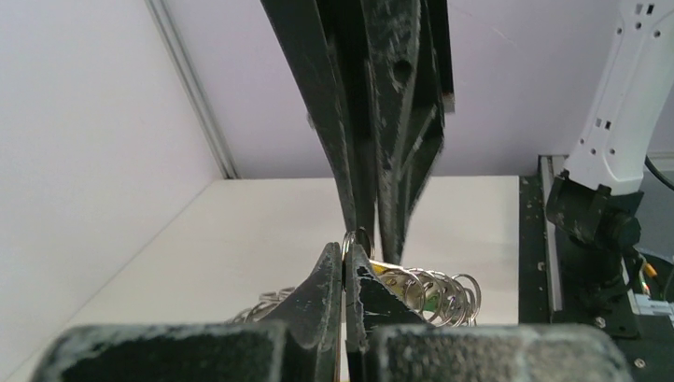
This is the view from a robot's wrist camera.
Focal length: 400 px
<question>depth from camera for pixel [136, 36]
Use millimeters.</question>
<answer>808 mm.</answer>
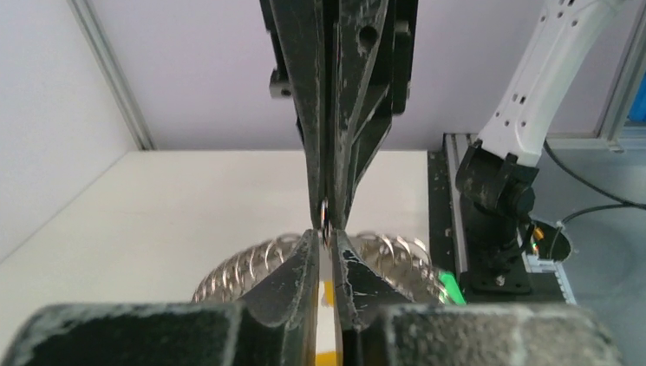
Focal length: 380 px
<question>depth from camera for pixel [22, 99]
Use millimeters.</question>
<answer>664 mm.</answer>
